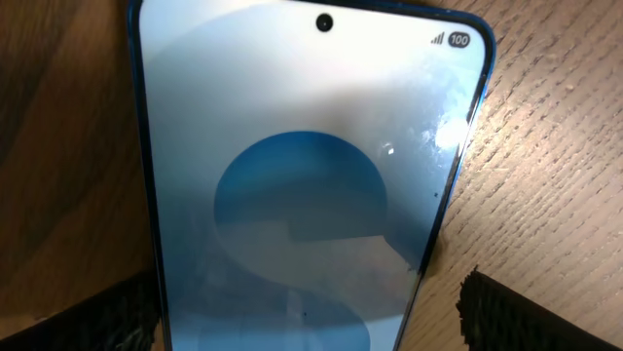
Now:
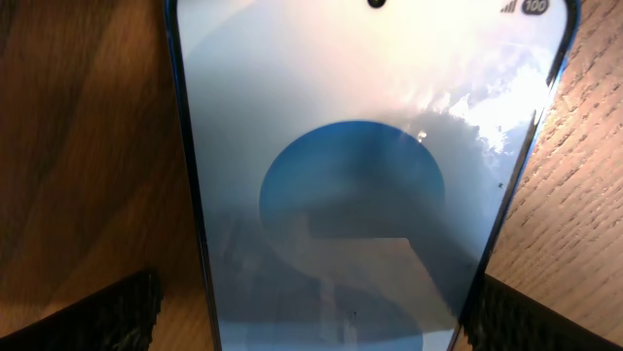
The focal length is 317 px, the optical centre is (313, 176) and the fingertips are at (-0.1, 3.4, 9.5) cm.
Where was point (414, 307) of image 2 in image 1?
[362, 309]
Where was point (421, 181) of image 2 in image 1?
[367, 191]
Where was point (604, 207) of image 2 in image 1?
[527, 217]
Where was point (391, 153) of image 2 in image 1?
[339, 163]
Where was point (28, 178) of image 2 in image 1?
out of view
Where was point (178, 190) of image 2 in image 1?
[134, 192]
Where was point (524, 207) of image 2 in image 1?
[459, 216]
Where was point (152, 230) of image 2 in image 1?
[105, 232]
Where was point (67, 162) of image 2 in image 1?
[17, 160]
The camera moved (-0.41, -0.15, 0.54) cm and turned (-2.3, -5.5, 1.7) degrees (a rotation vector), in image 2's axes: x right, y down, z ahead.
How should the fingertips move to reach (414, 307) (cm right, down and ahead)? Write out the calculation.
Match in image 1: (362, 309)
Lens distortion: small
Without the rotation = (362, 309) rotated by (2.3, 5.5, -1.7) degrees = (396, 295)
Disparity in x = 396 − 414 = -18 px
Pixels from centre = 396 − 313 = 83 px
Depth = (focal length × move right − pixels from centre × move ahead) / disparity = (317 × (-0.41) − 83 × 0.54) / (-18) = (-129.97 − 44.82) / (-18) = -174.79 / (-18) = 9.7 cm
Right of the camera = (x − centre x) × depth / focal length = (414 − 313) × 9.7 / 317 = 3.1 cm
Down from the camera = (y − centre y) × depth / focal length = (307 − 176) × 9.7 / 317 = 4.0 cm
Offset = (right, down, depth) − fingertips = (3.1, 4.0, 9.7) − (-0.1, 3.4, 9.5) = (3.2, 0.6, 0.2) cm
Between the fingers? maybe
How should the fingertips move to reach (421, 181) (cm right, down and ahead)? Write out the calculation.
Match in image 1: (367, 191)
Lens distortion: small
Without the rotation = (367, 191) rotated by (2.3, 5.5, -1.7) degrees = (399, 176)
Disparity in x = 399 − 421 = -22 px
Pixels from centre = 399 − 313 = 86 px
Depth = (focal length × move right − pixels from centre × move ahead) / disparity = (317 × (-0.41) − 86 × 0.54) / (-22) = (-129.97 − 46.44) / (-22) = -176.41 / (-22) = 8.0 cm
Right of the camera = (x − centre x) × depth / focal length = (421 − 313) × 8.0 / 317 = 2.7 cm
Down from the camera = (y − centre y) × depth / focal length = (181 − 176) × 8.0 / 317 = 0.1 cm
Offset = (right, down, depth) − fingertips = (2.7, 0.1, 8.0) − (-0.1, 3.4, 9.5) = (2.8, -3.3, -1.5) cm
Between the fingers? no
